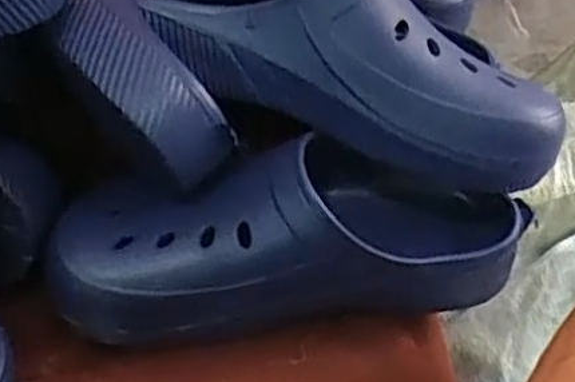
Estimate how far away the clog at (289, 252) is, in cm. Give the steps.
Edge pixels: (46, 265), (531, 212)
Real size ~ 26.9 cm
Apparent size = sqrt((531 - 46)**2 + (265 - 212)**2) = 488 px
Focal length ~ 830 px
Distance = focal length * real size / apparent size = 830 * 26.9 / 488 = 45.8 cm
